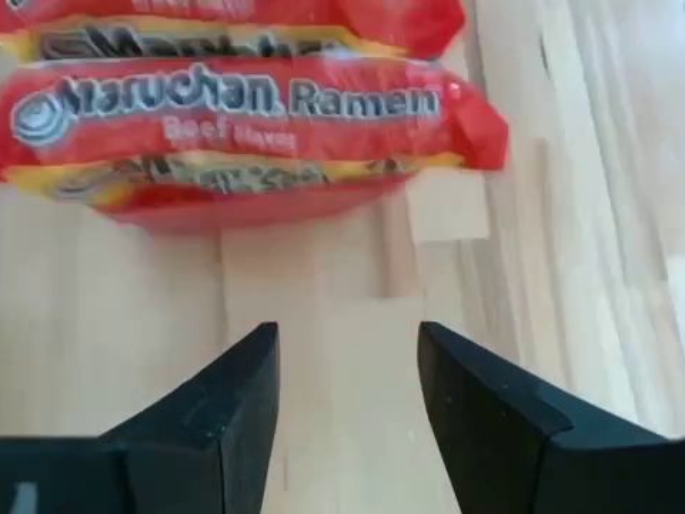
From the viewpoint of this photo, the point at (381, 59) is 12 centimeters away.
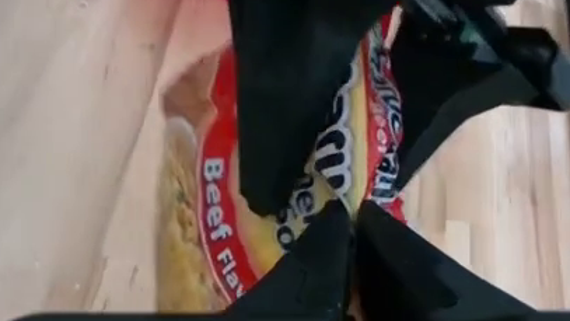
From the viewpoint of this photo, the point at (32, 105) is 28 centimeters away.
